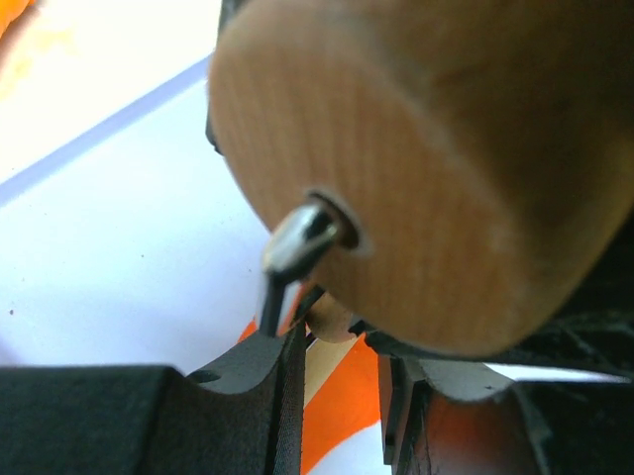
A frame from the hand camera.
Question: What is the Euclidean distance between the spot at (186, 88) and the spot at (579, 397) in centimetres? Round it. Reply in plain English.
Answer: Straight-line distance, the spot at (186, 88) to the spot at (579, 397): 27 cm.

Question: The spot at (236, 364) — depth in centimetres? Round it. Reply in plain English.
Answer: Relative to the camera, the spot at (236, 364) sits at a depth of 8 cm.

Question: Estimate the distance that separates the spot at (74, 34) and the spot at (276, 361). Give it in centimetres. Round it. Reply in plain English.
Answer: From the spot at (74, 34) to the spot at (276, 361) it is 28 cm.

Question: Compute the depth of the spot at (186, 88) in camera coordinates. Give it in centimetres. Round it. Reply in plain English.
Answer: The spot at (186, 88) appears at a camera distance of 26 cm.

